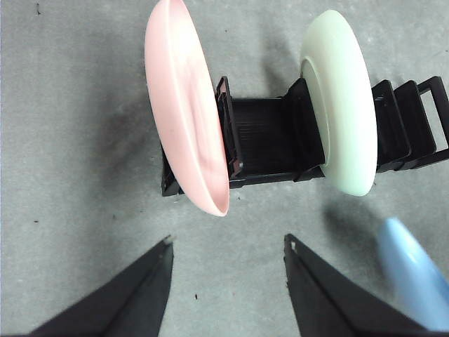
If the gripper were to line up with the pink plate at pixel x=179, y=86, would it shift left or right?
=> Left
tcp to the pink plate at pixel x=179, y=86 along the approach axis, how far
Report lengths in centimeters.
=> 10.9 centimeters
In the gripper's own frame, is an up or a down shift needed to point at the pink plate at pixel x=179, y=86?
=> Up
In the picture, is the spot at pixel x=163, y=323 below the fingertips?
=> Yes
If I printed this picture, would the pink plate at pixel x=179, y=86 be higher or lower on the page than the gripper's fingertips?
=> Higher
